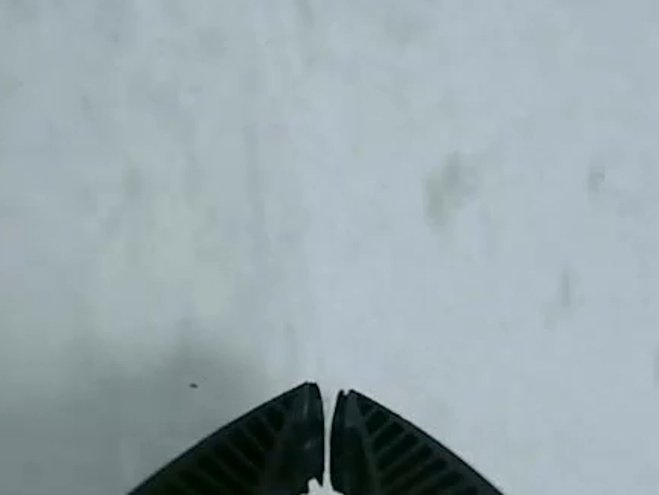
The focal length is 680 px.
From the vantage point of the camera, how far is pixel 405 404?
175 millimetres

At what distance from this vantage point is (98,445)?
14.9 cm

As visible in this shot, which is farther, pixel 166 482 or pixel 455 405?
pixel 455 405

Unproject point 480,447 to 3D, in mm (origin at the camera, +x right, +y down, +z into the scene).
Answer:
(41, 54, 181)

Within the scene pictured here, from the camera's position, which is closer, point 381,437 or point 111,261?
point 381,437

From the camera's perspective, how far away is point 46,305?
5.97 inches

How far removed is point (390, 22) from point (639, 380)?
5.03 inches

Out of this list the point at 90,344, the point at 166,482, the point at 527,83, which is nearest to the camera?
the point at 166,482

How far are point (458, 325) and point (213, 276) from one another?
6.8cm

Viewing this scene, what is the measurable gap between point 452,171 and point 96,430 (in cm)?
11.3

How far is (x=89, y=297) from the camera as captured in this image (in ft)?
0.507

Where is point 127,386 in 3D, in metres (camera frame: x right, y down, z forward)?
(-0.045, 0.031, 0.153)

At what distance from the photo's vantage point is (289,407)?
0.123 m

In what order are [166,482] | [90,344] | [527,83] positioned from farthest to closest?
[527,83] > [90,344] > [166,482]

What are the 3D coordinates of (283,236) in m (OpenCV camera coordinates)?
(-0.011, -0.003, 0.172)

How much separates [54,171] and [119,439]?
6.1cm

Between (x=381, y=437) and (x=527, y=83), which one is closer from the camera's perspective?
(x=381, y=437)

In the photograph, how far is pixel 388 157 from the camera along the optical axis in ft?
0.613

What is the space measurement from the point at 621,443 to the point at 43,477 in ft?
0.508

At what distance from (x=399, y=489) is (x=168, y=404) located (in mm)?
73

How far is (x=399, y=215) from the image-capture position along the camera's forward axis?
7.27 inches

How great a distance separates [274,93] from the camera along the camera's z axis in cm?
17.9

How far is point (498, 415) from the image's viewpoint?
0.184m
